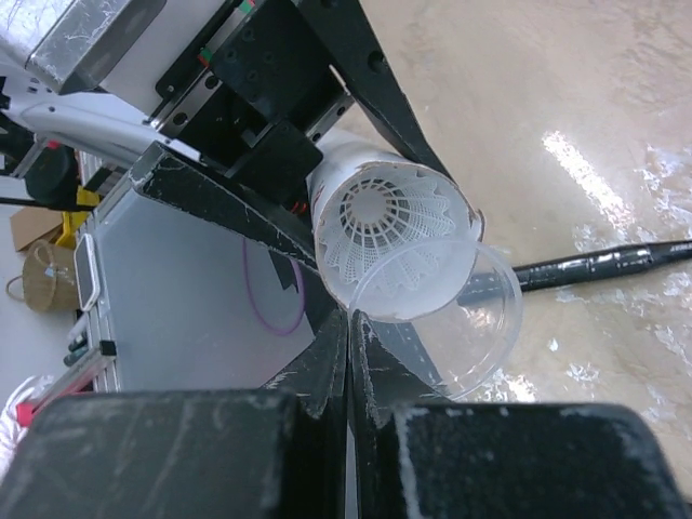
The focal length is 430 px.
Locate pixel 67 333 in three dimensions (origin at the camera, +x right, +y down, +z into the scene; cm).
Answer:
(-150.6, 35.4, 220.7)

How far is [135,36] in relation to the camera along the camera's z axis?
0.14m

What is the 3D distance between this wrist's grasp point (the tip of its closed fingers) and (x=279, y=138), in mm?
108

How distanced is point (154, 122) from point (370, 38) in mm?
95

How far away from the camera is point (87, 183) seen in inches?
41.93

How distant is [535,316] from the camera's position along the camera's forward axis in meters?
0.39

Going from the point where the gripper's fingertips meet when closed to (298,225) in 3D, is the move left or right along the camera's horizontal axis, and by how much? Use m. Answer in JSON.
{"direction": "left", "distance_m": 0.028}

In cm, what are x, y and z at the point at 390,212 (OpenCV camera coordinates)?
(1.8, -2.7, 21.4)

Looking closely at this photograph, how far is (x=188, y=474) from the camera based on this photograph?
0.03 m

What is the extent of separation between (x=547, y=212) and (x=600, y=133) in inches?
3.31

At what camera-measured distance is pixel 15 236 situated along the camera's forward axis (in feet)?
7.58

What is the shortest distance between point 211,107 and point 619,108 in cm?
36.6

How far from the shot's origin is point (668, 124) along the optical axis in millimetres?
356

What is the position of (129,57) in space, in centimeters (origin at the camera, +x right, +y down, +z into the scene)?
(-8.2, -7.5, 15.2)

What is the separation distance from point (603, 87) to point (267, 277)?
1.422ft

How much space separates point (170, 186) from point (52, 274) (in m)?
2.37

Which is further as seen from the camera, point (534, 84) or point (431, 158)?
point (534, 84)

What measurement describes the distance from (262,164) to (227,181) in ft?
0.08

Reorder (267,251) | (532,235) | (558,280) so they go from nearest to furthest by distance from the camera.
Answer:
(558,280), (532,235), (267,251)

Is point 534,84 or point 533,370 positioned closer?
point 533,370

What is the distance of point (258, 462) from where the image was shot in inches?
1.21

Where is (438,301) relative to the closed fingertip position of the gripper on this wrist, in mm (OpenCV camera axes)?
(38, -3, 35)

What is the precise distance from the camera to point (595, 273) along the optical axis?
0.35 metres

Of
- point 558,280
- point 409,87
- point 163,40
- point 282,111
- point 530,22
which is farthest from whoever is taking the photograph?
point 409,87

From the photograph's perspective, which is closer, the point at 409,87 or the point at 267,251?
the point at 409,87

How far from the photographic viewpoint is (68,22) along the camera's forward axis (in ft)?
0.37

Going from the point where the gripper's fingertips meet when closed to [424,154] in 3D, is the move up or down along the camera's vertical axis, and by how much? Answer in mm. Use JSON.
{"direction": "up", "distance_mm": 70}
